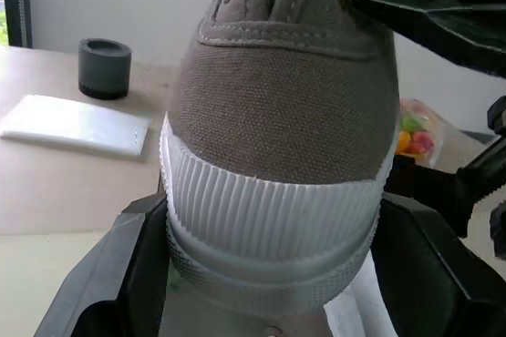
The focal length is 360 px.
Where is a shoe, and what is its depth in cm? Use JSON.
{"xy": [278, 138], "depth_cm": 6.6}
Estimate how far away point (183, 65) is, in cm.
7.8
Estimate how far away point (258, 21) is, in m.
0.068
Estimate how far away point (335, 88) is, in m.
0.068
